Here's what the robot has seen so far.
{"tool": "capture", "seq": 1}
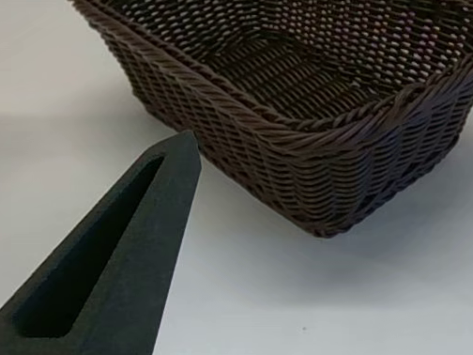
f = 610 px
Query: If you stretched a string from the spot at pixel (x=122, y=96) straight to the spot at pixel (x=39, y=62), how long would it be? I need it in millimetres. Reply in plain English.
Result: Just about 124mm.
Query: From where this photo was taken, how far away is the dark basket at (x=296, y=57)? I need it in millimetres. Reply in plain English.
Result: Looks like 548mm.
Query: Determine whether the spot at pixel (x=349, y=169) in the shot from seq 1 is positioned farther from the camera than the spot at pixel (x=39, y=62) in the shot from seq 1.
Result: no
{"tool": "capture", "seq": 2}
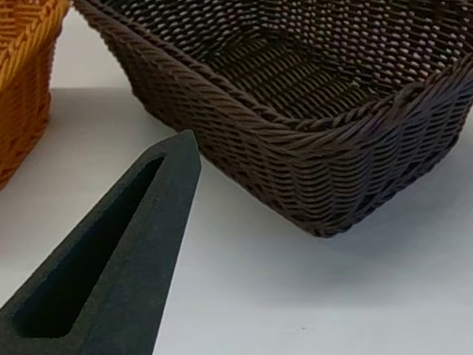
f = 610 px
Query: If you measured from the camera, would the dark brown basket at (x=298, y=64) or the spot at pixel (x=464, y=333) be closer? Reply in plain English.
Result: The spot at pixel (x=464, y=333) is closer.
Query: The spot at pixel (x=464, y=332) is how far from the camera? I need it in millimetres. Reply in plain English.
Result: 307mm.
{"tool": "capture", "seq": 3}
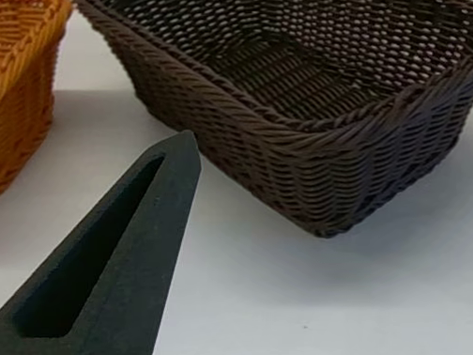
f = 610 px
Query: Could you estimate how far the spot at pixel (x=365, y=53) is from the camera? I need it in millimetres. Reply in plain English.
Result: Depth: 495mm.
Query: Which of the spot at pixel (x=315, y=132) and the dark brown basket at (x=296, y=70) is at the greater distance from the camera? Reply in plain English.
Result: The dark brown basket at (x=296, y=70), it's more distant.
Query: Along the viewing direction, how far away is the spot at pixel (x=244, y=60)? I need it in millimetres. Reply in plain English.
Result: Around 561mm.
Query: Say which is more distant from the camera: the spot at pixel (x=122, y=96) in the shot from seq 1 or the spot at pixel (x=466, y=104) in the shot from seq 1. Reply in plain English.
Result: The spot at pixel (x=122, y=96) in the shot from seq 1 is farther.
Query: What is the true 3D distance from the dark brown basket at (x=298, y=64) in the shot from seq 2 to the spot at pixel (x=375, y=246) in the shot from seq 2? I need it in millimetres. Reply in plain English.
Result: Close to 225mm.
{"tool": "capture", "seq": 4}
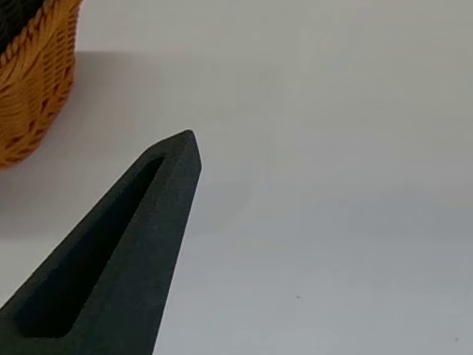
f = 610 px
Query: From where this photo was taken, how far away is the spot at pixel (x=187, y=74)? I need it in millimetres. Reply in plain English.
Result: 530mm, roughly.
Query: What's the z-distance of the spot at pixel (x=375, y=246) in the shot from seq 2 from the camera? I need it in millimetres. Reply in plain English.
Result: About 369mm from the camera.
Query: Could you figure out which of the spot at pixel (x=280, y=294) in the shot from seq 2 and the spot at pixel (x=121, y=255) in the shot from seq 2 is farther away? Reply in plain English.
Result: I'd go with the spot at pixel (x=280, y=294) in the shot from seq 2.
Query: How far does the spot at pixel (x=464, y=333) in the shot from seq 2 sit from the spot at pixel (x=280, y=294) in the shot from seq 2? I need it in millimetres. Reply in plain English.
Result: Looks like 107mm.
